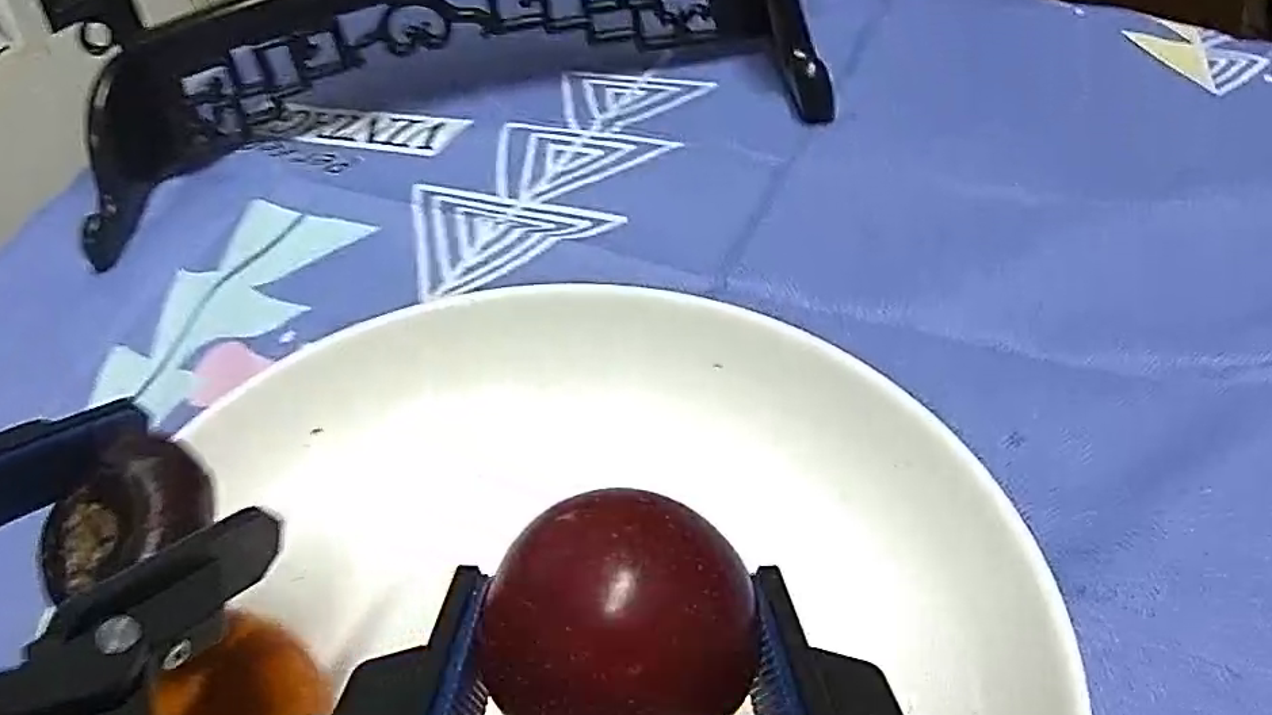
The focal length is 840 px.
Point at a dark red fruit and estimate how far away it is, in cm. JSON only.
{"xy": [618, 639], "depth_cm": 9.5}
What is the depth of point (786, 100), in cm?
38.3
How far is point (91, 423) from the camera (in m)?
0.155
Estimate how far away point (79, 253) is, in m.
0.401
